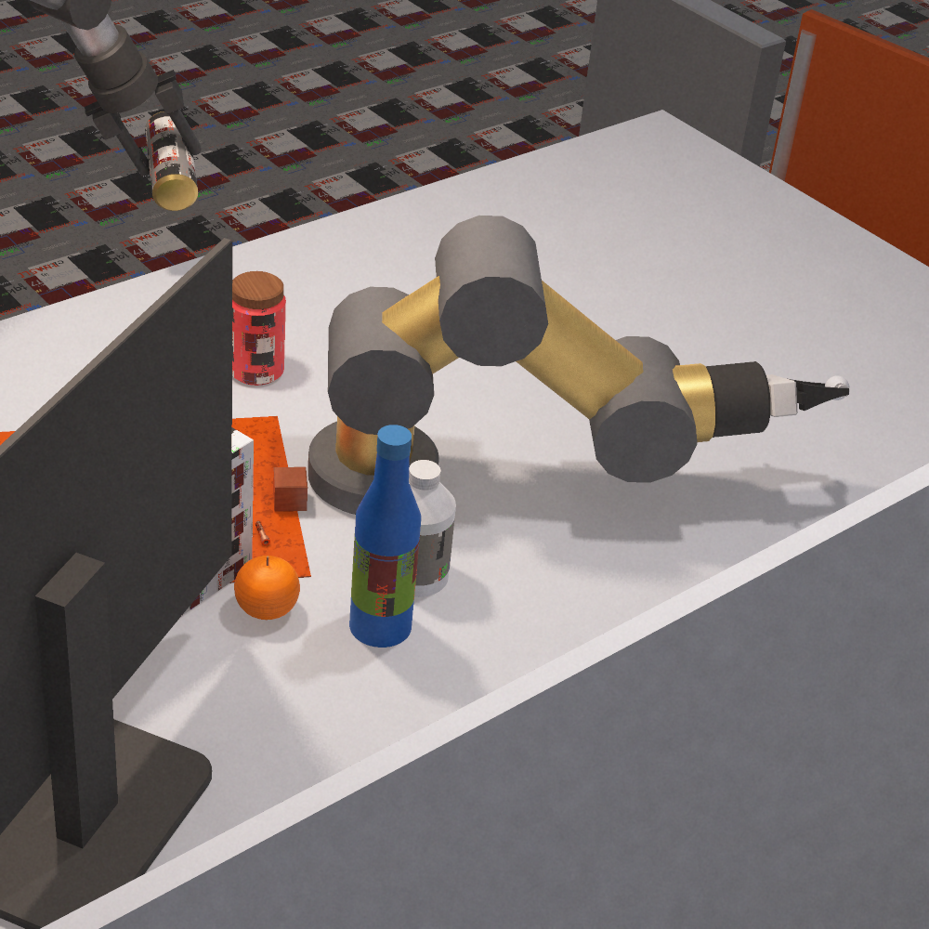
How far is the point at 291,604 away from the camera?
168.6 centimetres

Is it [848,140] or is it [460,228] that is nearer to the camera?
[460,228]

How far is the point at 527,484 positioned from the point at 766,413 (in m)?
0.268

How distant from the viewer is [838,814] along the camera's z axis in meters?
1.779

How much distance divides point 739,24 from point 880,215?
0.489 m

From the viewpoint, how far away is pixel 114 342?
1311mm

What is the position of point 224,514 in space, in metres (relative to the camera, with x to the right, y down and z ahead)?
(-0.216, 0.045, 1.598)

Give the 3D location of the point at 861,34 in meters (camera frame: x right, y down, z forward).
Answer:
(0.639, -0.692, 2.864)

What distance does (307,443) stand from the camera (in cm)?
192.6

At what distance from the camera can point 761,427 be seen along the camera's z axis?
1.820 m

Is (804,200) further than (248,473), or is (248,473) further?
(804,200)

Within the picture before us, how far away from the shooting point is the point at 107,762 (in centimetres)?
145.3

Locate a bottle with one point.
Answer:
[385, 547]

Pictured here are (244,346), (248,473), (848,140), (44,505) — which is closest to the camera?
(44,505)

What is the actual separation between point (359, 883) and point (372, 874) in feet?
0.035

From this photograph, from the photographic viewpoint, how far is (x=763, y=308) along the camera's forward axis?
2218mm

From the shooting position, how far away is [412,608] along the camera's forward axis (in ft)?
5.529

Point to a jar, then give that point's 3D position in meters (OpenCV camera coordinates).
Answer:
(258, 328), at (-0.225, -0.149, 1.948)

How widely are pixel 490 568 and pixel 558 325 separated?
0.254 meters
